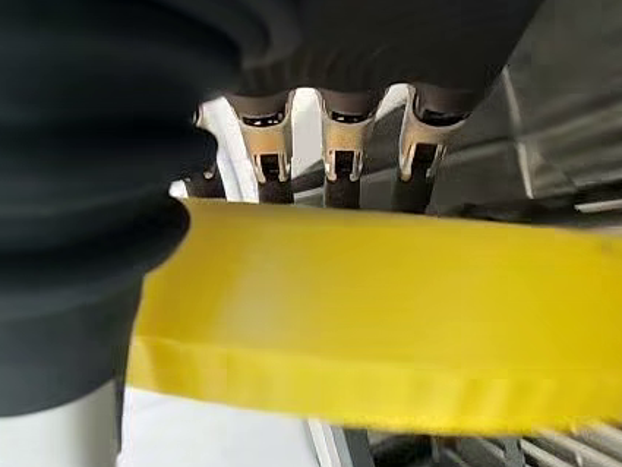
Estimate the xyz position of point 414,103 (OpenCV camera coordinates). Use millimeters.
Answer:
(28, -35, 130)

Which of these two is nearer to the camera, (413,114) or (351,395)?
(351,395)

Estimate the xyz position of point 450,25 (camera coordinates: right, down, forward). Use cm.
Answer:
(2.2, -3.3, 7.7)

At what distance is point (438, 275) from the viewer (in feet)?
0.342

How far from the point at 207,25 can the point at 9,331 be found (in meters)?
0.043

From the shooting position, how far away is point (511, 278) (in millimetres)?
103

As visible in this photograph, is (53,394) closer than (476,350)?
Yes

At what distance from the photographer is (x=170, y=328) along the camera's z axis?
10.4cm

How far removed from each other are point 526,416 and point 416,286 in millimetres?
41

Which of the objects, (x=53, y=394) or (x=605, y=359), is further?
(x=605, y=359)

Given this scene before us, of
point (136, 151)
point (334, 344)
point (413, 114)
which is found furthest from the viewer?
point (413, 114)

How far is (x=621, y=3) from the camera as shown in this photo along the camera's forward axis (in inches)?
5.79

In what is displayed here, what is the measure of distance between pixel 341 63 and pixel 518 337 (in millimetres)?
69

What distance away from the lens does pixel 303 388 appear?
104 mm

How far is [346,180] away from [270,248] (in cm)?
6.9

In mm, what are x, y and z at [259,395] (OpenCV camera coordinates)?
(-12, 39, 106)

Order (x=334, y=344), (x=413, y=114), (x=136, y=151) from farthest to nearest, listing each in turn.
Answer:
(x=413, y=114) → (x=334, y=344) → (x=136, y=151)

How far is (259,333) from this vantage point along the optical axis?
0.332 ft

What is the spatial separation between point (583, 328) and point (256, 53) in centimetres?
9.1

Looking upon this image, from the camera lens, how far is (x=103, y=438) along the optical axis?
6.6 centimetres

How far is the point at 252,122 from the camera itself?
141 millimetres

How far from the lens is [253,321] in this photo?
102 millimetres

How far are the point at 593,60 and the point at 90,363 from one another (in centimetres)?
17.3
